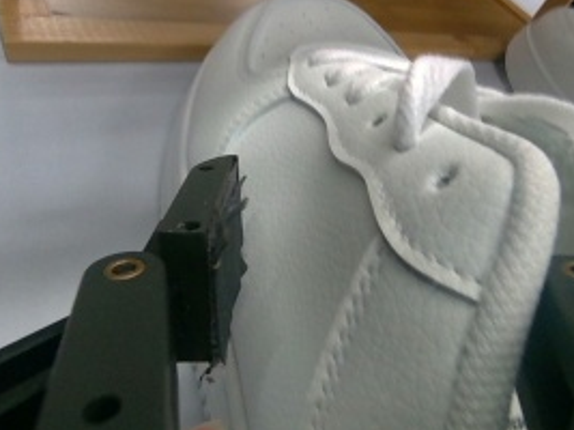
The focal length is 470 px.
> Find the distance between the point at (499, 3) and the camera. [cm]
45.9 cm or so.
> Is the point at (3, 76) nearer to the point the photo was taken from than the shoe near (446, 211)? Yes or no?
No
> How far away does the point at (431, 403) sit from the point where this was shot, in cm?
Roughly 6.6 cm.
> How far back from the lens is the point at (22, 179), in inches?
Looks like 6.3 in.
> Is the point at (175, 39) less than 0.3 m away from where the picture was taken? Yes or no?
Yes
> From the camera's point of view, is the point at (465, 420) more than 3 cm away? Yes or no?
Yes
